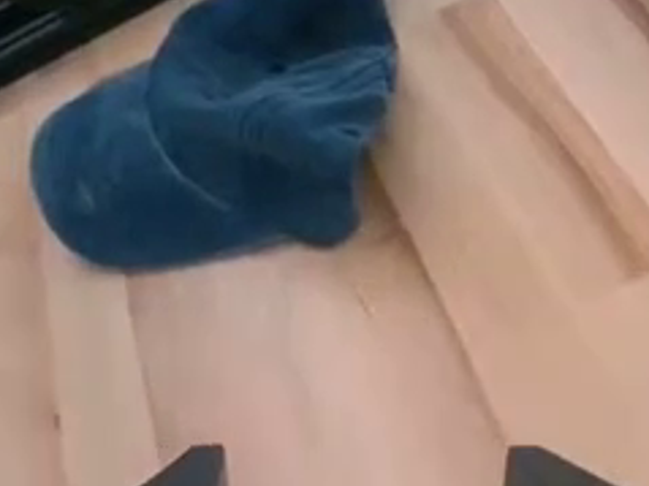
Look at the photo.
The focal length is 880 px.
**What's the camera-distance offset of the surface at (x=471, y=28) beyond the surface at (x=93, y=476) in inches?**
3.4

**What's the camera-distance offset of the surface at (x=224, y=237) beyond the surface at (x=275, y=479) in inches?**
3.1

**What's the camera-distance offset of the surface at (x=443, y=12) beyond the surface at (x=549, y=204) in inches?**
3.8

**Kindly provide the distance between the surface at (x=93, y=476) and the surface at (x=224, y=237). [inches]**
5.0

**Can you tell how far the surface at (x=77, y=202) is from the camera in inches?**
17.4

**Distance, the surface at (x=443, y=12) to the surface at (x=471, y=28) in inches?**
0.9

**Say how far the surface at (x=275, y=479) is from the surface at (x=77, y=202). [inches]**
7.1

